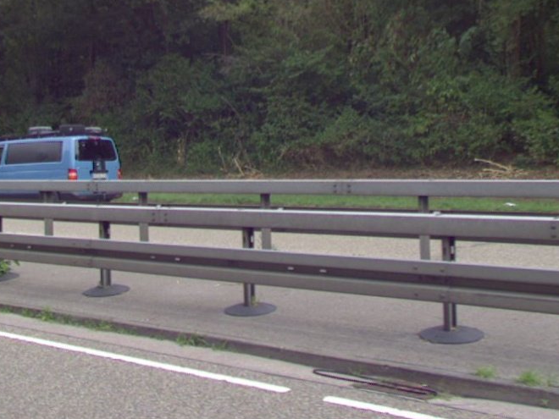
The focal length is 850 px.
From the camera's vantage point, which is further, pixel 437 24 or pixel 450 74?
pixel 437 24

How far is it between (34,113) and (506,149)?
72.0 ft

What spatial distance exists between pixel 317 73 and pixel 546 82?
792 centimetres

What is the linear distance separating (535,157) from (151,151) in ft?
37.0

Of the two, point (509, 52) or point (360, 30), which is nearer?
point (509, 52)

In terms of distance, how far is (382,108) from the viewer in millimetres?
28202

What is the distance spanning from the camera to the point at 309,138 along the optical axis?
28.8 m

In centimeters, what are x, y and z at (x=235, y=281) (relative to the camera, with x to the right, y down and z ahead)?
(-40, 62, 758)

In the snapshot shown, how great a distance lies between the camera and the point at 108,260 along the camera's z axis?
28.5 feet

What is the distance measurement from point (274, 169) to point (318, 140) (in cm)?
211

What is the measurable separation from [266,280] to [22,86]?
32014mm

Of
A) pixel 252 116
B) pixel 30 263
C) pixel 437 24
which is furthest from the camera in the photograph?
pixel 252 116

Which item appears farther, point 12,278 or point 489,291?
point 12,278

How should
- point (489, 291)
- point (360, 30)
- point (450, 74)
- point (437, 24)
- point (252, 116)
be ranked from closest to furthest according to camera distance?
point (489, 291), point (450, 74), point (437, 24), point (252, 116), point (360, 30)

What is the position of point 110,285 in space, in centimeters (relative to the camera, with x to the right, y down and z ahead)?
(-187, 81, 921)

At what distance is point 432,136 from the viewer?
28.3 metres

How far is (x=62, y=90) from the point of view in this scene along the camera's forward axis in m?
41.3

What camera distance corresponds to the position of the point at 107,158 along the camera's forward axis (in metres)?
20.0

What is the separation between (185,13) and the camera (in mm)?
32817

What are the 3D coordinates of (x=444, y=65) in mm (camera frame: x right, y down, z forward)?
(4963, -4282, 26239)

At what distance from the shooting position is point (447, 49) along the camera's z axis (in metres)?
25.7

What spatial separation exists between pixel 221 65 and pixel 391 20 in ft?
31.2

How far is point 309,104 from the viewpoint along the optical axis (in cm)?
2935
